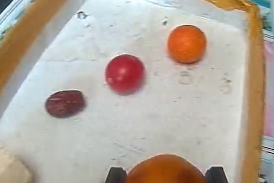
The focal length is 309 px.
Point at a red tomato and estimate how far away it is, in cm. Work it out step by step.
Pixel: (124, 73)
Edge pixels: (104, 74), (145, 74)
Span in the image = 145 - 104 = 41 px
Physical span ≈ 3.2 cm
Distance = focal length * physical span / span in the image = 309 * 3.2 / 41 = 24.1 cm
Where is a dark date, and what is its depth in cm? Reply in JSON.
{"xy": [64, 103], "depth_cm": 21.8}
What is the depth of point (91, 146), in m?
0.213
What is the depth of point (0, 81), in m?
0.204
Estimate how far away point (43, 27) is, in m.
0.249
